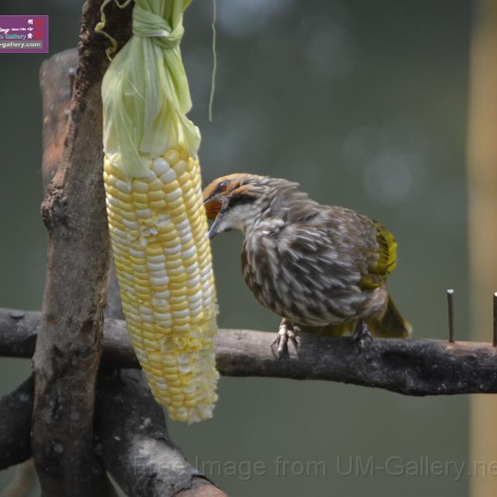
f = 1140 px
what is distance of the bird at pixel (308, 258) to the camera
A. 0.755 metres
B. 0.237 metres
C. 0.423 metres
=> A
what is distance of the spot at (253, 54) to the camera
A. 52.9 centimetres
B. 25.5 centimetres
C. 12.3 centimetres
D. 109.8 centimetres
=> D
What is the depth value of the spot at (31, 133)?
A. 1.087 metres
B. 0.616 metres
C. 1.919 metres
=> A
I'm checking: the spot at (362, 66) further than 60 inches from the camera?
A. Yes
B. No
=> B
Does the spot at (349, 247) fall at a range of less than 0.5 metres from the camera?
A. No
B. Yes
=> A
